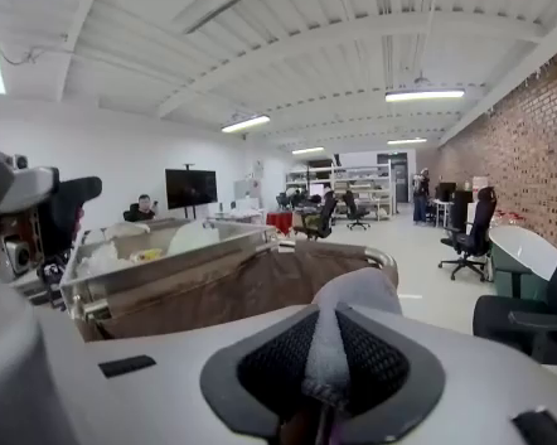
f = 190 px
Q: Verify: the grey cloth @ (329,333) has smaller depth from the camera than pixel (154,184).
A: Yes.
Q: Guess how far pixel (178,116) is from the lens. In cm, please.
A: 360 cm.
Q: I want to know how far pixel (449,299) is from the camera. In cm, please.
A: 145 cm.
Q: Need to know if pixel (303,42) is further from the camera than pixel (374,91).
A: No.
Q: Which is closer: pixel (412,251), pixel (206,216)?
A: Pixel (412,251).
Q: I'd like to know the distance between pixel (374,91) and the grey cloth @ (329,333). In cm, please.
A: 381 cm.
